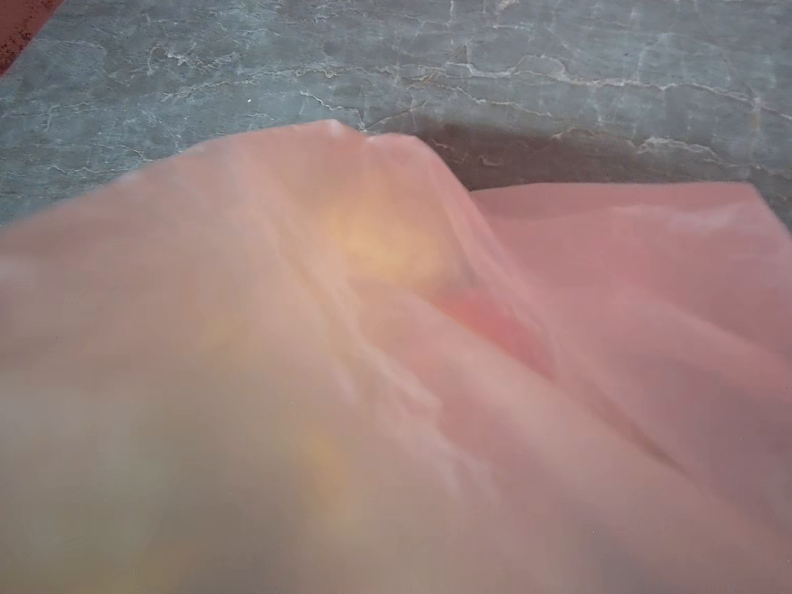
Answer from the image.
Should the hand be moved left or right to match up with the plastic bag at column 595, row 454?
right
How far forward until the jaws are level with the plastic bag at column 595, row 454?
1.5 inches
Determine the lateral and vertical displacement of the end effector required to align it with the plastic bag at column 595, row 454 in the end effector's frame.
2.7 inches right, 1.7 inches down
